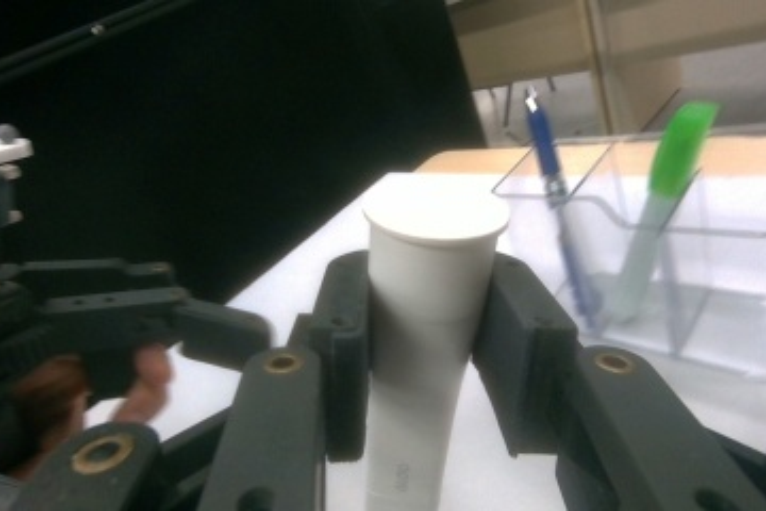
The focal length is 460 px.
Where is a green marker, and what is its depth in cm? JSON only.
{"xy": [686, 135], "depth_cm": 20.2}
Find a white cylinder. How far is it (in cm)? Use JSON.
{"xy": [437, 218], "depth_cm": 7.9}
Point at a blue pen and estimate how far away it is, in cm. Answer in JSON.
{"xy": [588, 301], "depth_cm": 25.8}
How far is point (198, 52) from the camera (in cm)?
102.9
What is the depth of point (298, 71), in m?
1.168
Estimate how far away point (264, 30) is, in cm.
111.6
